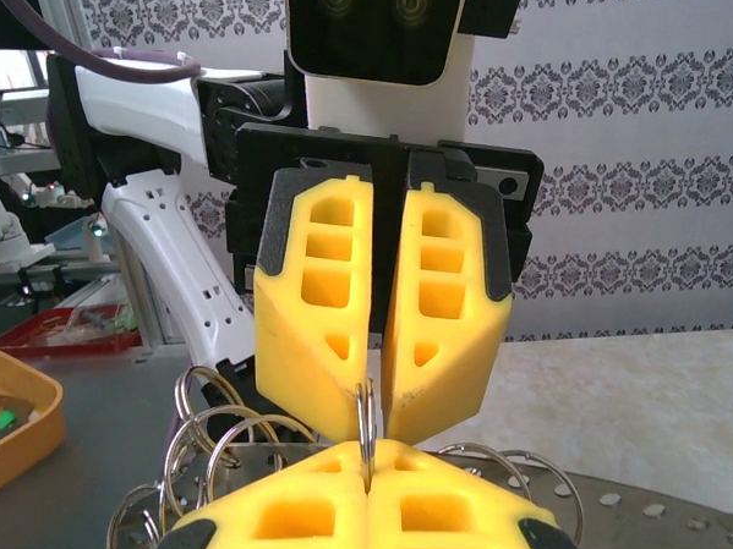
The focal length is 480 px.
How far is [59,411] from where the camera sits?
21.02 inches

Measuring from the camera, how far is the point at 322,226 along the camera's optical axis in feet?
0.38

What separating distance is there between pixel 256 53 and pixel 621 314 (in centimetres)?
65.6

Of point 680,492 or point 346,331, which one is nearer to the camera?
point 346,331

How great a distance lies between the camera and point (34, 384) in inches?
22.66

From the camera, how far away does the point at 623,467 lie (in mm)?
464

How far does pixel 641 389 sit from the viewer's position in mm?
573

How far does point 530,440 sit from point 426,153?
1.494ft

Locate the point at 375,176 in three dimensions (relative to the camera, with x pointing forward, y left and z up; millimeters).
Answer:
(145, -3, 29)

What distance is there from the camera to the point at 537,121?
0.65 meters

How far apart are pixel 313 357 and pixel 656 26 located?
2.316 feet

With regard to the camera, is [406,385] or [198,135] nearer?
[406,385]

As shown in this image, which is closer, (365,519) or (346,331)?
(365,519)

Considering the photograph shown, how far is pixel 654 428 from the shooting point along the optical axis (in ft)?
1.67

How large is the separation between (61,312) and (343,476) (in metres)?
0.96

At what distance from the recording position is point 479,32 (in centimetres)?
12.9

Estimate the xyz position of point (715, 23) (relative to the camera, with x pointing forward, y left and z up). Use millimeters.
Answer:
(595, -431, 310)
